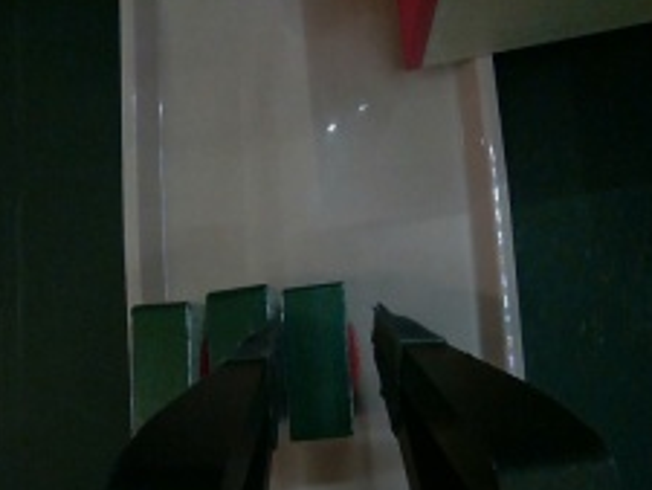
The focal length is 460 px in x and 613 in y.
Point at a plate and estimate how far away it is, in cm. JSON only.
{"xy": [256, 117], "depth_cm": 18.7}
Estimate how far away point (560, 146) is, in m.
0.175
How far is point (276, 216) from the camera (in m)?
0.182
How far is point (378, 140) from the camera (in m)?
0.181
